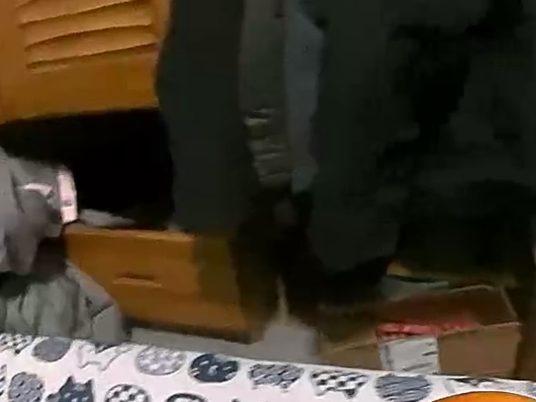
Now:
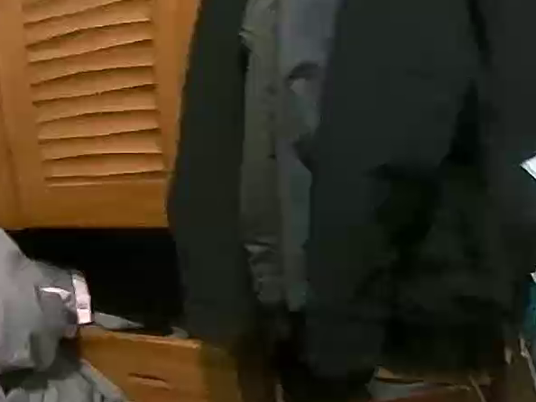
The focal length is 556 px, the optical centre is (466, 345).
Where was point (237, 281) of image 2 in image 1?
[234, 161]
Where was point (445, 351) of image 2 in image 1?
[465, 248]
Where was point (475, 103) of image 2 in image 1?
out of view
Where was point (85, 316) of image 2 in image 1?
[70, 214]
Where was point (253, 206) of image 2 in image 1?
[253, 73]
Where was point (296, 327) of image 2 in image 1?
[302, 214]
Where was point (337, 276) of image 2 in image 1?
[350, 150]
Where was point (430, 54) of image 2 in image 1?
out of view
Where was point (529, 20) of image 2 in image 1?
out of view
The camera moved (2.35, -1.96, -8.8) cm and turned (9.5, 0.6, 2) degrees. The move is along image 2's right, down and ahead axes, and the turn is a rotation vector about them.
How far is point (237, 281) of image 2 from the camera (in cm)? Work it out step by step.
Match in image 1: (234, 161)
Lens distortion: too large to triangulate
Depth by eye ≈ 65.2 cm
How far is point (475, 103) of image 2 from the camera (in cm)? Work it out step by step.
Match in image 1: out of view, so can't triangulate
Depth by eye ≈ 59.0 cm
